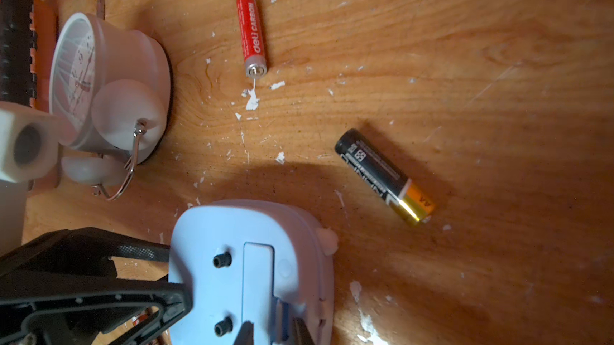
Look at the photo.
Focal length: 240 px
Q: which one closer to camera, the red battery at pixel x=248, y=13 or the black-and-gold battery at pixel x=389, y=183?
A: The black-and-gold battery
